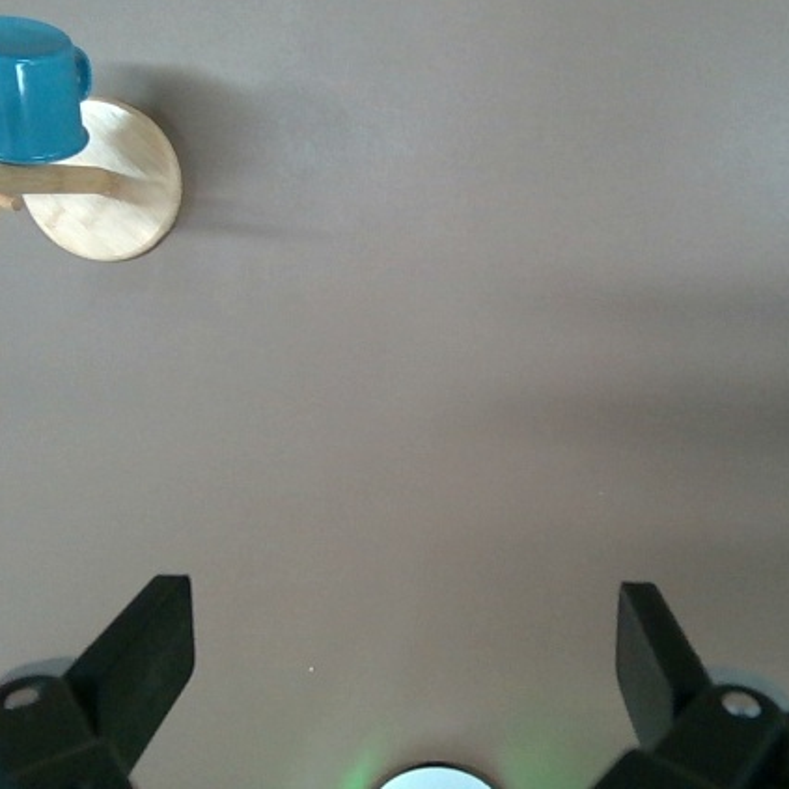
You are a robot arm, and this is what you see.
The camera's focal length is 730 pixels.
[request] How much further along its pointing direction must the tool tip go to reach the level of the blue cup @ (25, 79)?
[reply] About 29 centimeters.
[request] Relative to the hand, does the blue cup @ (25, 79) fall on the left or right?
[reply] Left.
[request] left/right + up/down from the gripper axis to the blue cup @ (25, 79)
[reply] Left by 25 centimeters, then up by 20 centimeters.
